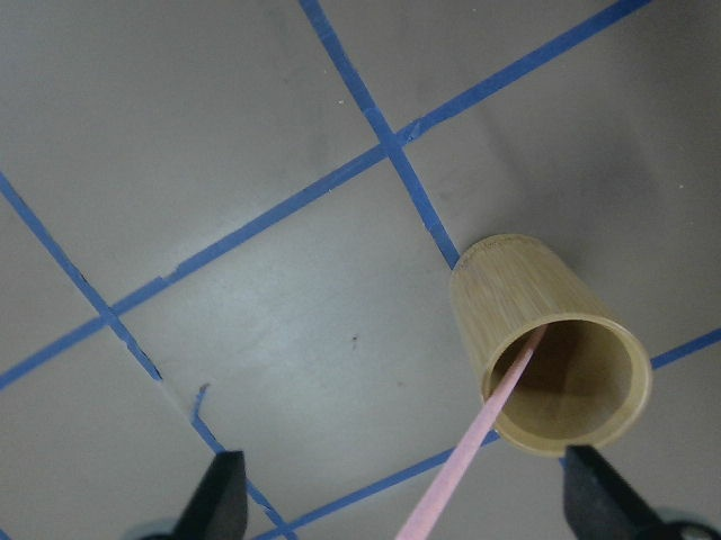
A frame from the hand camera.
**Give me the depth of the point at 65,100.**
13.2 inches

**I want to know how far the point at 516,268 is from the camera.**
11.7 inches

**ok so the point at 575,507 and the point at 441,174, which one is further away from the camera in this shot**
the point at 441,174

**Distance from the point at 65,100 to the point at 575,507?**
14.1 inches

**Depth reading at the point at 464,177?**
13.5 inches

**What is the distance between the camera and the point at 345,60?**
12.6 inches

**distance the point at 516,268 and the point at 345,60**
6.4 inches

